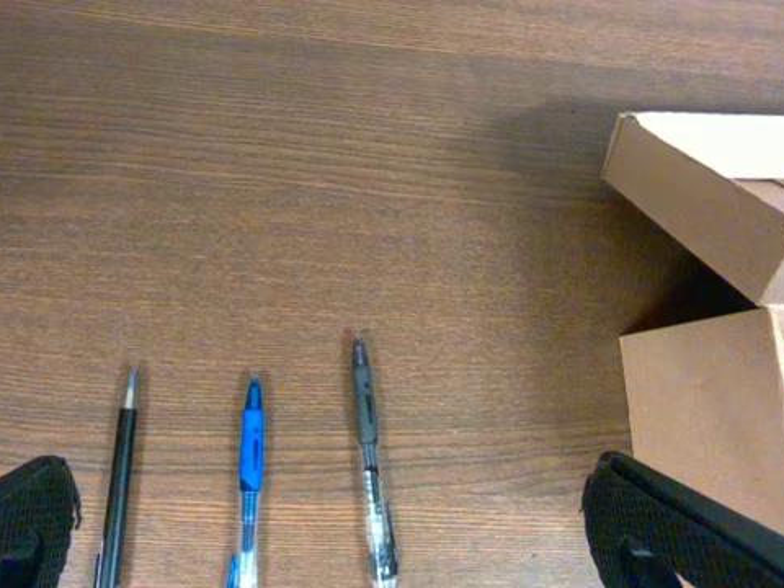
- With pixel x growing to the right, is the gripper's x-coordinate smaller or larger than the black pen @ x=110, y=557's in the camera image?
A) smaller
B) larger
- B
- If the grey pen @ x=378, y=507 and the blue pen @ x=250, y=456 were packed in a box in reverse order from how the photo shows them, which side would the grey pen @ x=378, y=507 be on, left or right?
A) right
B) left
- B
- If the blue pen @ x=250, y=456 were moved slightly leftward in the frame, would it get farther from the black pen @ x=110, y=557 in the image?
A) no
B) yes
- A
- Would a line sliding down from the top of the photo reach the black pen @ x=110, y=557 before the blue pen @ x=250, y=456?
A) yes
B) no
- B
